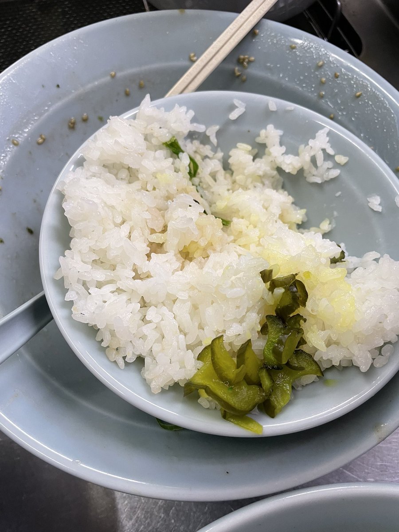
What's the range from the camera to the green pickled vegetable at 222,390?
~10.0 inches
